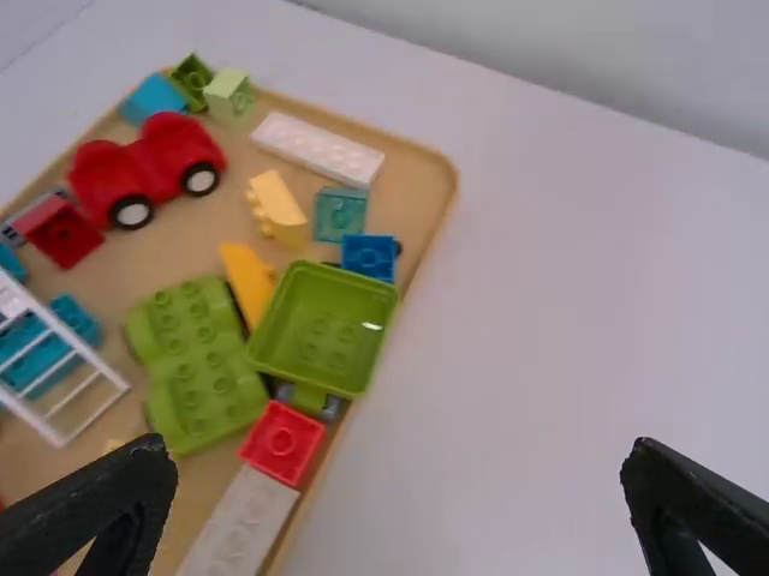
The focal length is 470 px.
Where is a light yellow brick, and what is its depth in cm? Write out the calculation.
Position in the image: (278, 210)
Edge pixels: (253, 176), (300, 249)
Size in pixels = √((300 - 253)² + (249 - 176)²) = 87 px
Physical size ≈ 5.5 cm
Depth = focal length · physical size / size in pixels = 470 · 5.5 / 87 = 29.7 cm
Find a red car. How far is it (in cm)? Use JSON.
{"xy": [147, 169], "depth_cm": 31.5}
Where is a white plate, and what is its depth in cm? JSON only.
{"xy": [319, 149], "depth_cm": 34.6}
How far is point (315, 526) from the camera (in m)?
0.238
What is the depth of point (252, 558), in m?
0.223
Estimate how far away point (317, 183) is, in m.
0.343
